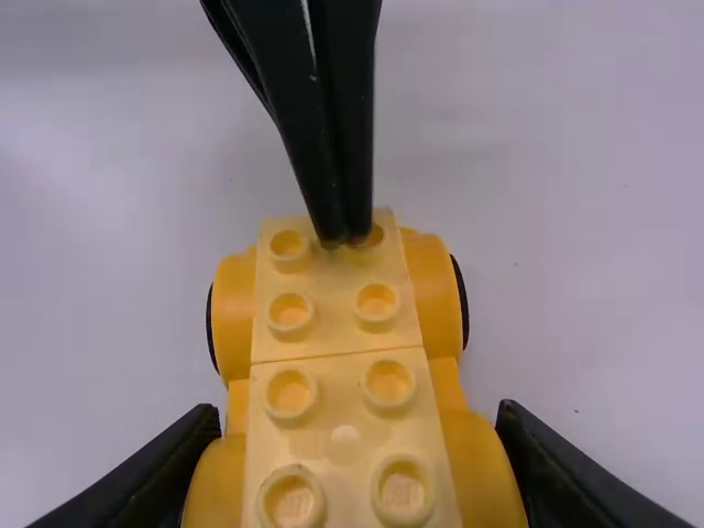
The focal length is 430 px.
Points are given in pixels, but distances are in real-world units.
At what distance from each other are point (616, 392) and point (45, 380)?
0.157 metres

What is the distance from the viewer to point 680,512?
0.308 ft

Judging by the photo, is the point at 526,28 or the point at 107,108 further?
the point at 526,28

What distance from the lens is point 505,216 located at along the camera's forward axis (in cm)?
15.0

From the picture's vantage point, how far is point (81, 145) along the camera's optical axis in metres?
0.191

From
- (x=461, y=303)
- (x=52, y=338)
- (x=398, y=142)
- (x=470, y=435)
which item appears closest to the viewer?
(x=470, y=435)

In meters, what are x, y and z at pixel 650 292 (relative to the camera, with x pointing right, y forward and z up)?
(0.089, 0.128, -0.007)

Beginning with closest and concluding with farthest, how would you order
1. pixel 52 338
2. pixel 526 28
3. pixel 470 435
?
1. pixel 470 435
2. pixel 52 338
3. pixel 526 28

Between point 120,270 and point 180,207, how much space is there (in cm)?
3.2

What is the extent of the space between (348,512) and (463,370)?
0.210 feet

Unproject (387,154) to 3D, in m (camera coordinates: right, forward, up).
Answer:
(0.014, 0.175, 0.046)

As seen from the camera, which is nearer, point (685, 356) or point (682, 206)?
point (685, 356)

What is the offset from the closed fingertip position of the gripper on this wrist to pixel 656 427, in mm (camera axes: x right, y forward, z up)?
(74, 10, -4)

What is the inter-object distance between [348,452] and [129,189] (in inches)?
5.89

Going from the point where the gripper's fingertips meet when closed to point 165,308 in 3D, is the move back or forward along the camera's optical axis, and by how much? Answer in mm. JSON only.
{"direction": "forward", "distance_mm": 40}

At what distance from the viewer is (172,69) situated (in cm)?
22.9

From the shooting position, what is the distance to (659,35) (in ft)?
0.723

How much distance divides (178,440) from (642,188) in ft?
0.550

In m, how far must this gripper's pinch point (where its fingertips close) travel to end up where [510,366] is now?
0.048

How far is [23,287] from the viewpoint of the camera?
0.472 feet

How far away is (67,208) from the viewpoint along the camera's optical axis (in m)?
0.167

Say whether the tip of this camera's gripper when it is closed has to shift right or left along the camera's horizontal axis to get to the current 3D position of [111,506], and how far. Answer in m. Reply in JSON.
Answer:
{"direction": "left", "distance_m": 0.032}

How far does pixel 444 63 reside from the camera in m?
0.216

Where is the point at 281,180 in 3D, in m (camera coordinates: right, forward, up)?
(-0.028, 0.169, 0.034)

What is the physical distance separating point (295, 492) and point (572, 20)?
0.276m

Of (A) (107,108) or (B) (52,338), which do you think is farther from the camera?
(A) (107,108)

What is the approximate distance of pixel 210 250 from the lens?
0.488 feet
